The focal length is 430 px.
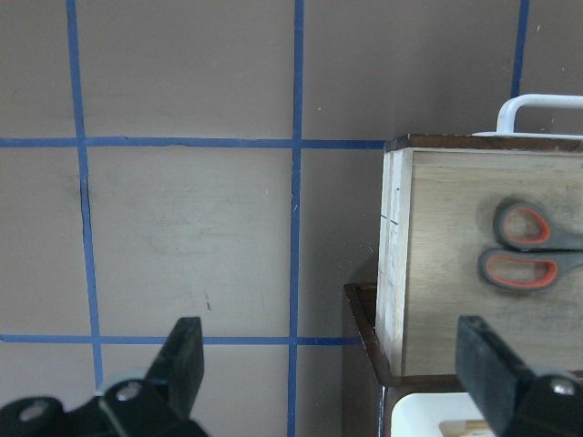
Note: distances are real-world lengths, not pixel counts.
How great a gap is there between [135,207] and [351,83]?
0.916 feet

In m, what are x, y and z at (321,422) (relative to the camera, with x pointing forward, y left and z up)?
(0.540, -0.028, -0.261)

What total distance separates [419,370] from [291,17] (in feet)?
1.23

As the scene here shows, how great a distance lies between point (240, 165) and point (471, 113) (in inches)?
10.36

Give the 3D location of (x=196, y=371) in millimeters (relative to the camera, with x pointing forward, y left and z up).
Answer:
(136, 33, -49)

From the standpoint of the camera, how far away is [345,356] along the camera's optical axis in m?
0.49

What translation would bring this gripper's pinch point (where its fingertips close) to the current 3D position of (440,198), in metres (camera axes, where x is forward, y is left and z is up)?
(0.210, -0.111, 0.055)

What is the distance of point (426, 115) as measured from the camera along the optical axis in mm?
473

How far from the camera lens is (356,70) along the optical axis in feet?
1.52

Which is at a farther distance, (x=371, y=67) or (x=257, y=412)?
(x=257, y=412)

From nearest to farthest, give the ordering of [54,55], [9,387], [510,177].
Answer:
[510,177], [54,55], [9,387]

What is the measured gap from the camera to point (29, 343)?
0.52 meters

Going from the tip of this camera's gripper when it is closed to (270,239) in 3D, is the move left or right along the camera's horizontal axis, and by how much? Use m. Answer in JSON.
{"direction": "left", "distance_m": 0.045}

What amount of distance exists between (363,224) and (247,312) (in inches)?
6.84

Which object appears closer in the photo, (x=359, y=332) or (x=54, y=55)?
(x=359, y=332)

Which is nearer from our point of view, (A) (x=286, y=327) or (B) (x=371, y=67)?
(B) (x=371, y=67)

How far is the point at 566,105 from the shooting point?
0.33 meters

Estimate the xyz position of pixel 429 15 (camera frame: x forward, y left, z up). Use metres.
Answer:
(0.454, -0.139, 0.215)

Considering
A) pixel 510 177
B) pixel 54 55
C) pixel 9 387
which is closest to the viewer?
pixel 510 177

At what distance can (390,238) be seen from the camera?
348 mm

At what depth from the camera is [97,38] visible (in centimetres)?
45.3

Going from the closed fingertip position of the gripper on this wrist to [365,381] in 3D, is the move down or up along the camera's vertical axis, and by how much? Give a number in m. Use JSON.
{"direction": "down", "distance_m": 0.102}

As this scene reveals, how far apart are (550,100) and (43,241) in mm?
529

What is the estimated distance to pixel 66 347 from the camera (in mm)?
516

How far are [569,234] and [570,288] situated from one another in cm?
4.9

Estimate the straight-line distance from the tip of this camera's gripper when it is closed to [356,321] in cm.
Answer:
25.6

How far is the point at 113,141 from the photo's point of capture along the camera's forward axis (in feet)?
1.55
